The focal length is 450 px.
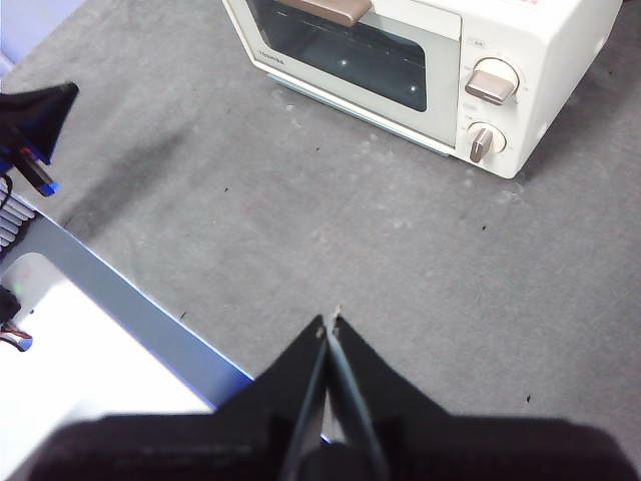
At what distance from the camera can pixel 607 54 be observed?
1.712ft

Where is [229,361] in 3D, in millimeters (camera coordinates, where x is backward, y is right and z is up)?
(-458, -100, -124)

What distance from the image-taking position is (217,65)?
2.132 feet

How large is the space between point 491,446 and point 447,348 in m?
0.385

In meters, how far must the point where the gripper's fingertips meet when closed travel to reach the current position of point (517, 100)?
0.298

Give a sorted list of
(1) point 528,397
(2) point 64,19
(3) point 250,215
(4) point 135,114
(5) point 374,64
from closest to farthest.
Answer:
(1) point 528,397 < (5) point 374,64 < (3) point 250,215 < (4) point 135,114 < (2) point 64,19

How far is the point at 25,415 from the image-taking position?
47.2 cm

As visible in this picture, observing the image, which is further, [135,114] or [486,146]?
[135,114]

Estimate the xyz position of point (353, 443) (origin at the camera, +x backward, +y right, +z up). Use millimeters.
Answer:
(-91, 5, -41)

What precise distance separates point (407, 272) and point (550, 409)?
0.562ft

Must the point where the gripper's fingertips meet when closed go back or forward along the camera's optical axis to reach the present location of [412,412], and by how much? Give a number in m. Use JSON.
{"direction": "back", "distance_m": 0.054}

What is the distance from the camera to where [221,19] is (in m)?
0.692

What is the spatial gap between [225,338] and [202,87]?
36.5cm

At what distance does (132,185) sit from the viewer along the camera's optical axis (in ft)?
1.917

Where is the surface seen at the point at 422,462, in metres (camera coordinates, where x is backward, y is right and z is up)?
(-0.053, 0.011, -0.026)

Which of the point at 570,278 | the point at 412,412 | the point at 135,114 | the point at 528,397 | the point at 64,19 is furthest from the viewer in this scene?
the point at 64,19

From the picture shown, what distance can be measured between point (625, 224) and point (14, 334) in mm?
652

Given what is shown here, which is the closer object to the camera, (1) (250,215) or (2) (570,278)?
(2) (570,278)

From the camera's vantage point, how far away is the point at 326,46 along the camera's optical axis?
488mm

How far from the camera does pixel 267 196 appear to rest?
535mm

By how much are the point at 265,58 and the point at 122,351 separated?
1.251ft

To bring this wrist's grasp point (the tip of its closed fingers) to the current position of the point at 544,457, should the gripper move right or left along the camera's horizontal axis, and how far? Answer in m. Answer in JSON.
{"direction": "right", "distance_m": 0.025}

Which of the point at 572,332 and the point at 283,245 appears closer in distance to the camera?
the point at 572,332

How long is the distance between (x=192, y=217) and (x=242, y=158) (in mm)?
97

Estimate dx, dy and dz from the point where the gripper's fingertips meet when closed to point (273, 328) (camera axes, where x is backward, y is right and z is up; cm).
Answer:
(-32.9, -5.6, -6.6)

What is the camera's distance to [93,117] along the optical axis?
655mm

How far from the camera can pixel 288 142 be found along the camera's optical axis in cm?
56.3
